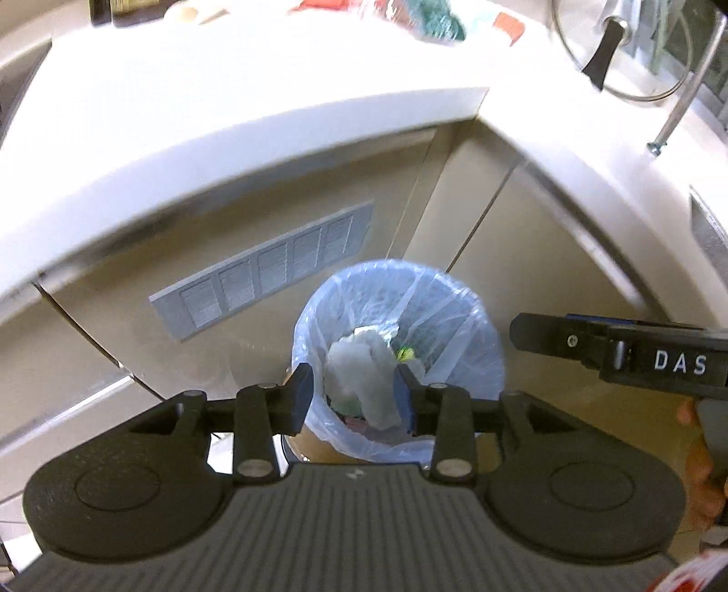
Of the spot at pixel 190,106 and the lined wastebasket at 473,314, the one sitting further away is the lined wastebasket at 473,314.
The camera depth at the spot at pixel 536,417 is 8.0 cm.
The nearer to the camera, of the spot at pixel 107,180 and the spot at pixel 540,262, is the spot at pixel 107,180.
In this photo, of the spot at pixel 556,191 and the spot at pixel 138,482, the more distant one is the spot at pixel 556,191.
